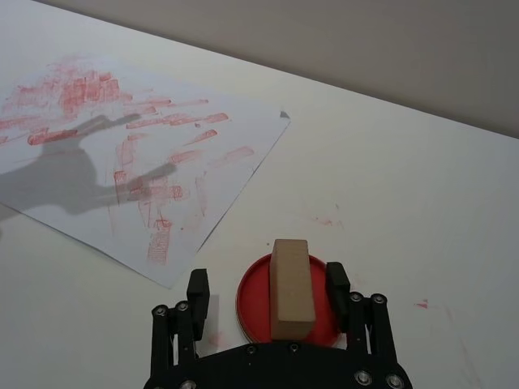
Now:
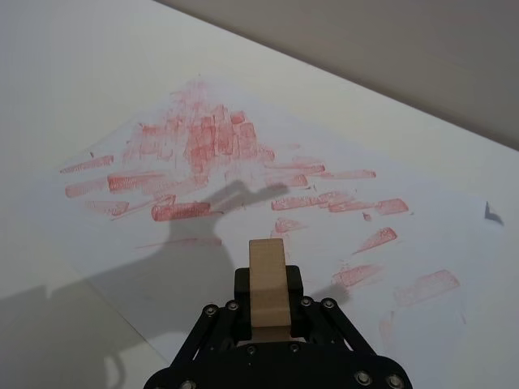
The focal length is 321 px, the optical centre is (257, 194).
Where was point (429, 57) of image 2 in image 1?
[241, 20]
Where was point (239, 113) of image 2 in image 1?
[106, 74]
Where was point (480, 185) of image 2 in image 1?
[281, 100]
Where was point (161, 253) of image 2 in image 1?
[35, 162]
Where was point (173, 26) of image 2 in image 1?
[52, 18]
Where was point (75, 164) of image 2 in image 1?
out of view
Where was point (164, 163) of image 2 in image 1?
[40, 110]
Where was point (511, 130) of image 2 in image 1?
[304, 65]
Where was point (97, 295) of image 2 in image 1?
out of view
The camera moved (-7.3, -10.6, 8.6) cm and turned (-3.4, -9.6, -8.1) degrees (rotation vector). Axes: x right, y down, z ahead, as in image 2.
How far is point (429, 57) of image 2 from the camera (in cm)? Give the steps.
In image 1: (241, 20)
Lens distortion: small
Without the rotation = (241, 20) rotated by (3.4, 9.6, 8.1) degrees = (323, -5)
Shift in x = 323 - 429 = -106 px
Pixels from centre = 323 - 257 = 66 px
Depth = (focal length · move right - pixels from centre · move ahead) / shift = (321 · (-7.3) - 66 · 8.6) / (-106) = (-2343.3 - 567.6) / (-106) = -2910.9 / (-106) = 27.5 cm
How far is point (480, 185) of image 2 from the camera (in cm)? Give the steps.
In image 1: (281, 100)
Lens distortion: small
Without the rotation = (281, 100) rotated by (3.4, 9.6, 8.1) degrees = (352, 84)
Shift in x = 352 - 480 = -128 px
Pixels from centre = 352 - 257 = 95 px
Depth = (focal length · move right - pixels from centre · move ahead) / shift = (321 · (-7.3) - 95 · 8.6) / (-128) = (-2343.3 - 817) / (-128) = -3160.3 / (-128) = 24.7 cm
